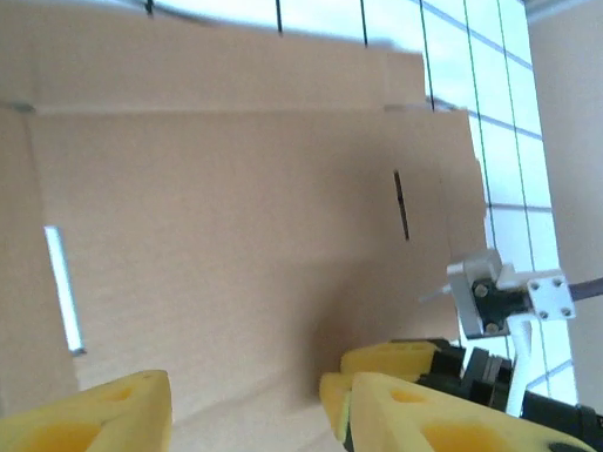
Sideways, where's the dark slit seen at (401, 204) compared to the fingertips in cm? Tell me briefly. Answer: Close to 12.1 cm to the right.
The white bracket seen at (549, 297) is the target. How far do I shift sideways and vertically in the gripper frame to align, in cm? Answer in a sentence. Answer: You'd move 13.2 cm to the right and 4.9 cm down.
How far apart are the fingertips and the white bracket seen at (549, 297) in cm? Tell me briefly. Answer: Approximately 17.4 cm.
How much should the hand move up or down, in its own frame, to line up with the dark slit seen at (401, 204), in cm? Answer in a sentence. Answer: The up/down move of the end effector in its own frame that lines it up with the dark slit seen at (401, 204) is 8.6 cm down.
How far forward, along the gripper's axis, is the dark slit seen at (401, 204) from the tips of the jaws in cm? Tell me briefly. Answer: 28.8 cm ahead.
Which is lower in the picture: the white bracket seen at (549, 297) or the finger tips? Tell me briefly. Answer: In the picture, the finger tips appear lower than the white bracket seen at (549, 297).
